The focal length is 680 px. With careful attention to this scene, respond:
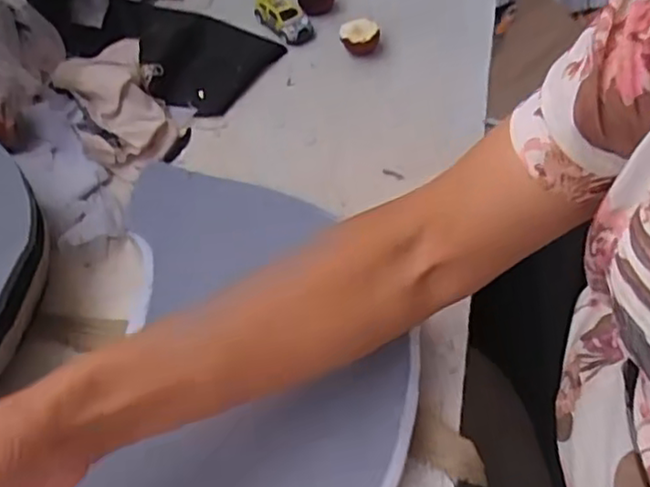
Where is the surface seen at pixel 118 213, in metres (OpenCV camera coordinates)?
(-0.161, -0.023, 0.532)

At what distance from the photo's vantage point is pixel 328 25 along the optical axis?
2.054 ft

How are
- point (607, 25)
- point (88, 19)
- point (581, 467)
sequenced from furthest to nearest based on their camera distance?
point (88, 19) > point (581, 467) > point (607, 25)

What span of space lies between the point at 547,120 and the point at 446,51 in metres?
0.33

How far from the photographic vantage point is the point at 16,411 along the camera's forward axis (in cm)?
29.3

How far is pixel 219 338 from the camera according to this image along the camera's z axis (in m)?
0.33

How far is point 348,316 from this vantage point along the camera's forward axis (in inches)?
13.96

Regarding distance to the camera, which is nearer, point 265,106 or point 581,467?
point 581,467

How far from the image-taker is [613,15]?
0.904 ft

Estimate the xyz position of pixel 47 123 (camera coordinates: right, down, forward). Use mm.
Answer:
(-227, -98, 559)

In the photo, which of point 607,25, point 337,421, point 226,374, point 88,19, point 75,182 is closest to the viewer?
point 607,25

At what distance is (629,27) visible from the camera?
269 mm

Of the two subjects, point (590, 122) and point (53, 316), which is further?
point (53, 316)

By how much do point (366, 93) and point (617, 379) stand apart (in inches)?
12.01

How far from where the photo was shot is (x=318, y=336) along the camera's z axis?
1.144 feet

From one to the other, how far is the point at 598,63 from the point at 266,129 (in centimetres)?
32.7

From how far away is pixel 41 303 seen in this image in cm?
47.8

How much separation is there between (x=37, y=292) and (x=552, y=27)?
40.37 inches

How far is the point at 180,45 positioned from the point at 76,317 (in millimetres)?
273

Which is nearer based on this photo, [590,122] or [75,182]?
[590,122]

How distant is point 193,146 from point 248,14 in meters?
0.16

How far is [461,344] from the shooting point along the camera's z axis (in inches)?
17.65

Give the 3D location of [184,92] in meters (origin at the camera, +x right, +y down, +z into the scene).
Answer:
(-0.122, -0.131, 0.590)
